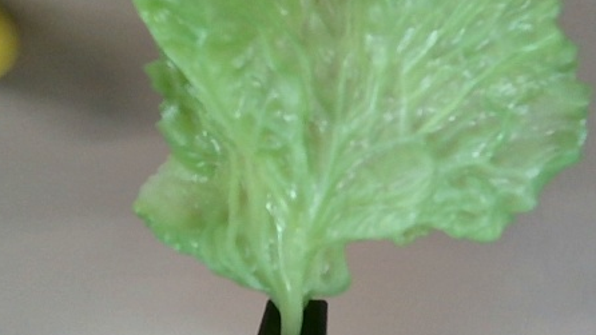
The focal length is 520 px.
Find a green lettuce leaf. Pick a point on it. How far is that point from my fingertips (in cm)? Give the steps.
Where the fingertips would meet: pixel (299, 331), depth: about 16.4 cm
Green lettuce leaf: pixel (364, 75), depth: about 12.7 cm
Ahead = object depth - fingertip depth = 12.7 - 16.4 = -3.7 cm
Right of the fingertips: about 1.8 cm
Down from the fingertips: about -7.6 cm
Distance = sqrt(ahead^2 + right^2 + down^2) = sqrt((-3.7)^2 + 1.8^2 + (-7.6)^2) = 8.6 cm
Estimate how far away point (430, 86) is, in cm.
13.0
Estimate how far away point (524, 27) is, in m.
0.129
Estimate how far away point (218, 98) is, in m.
0.124
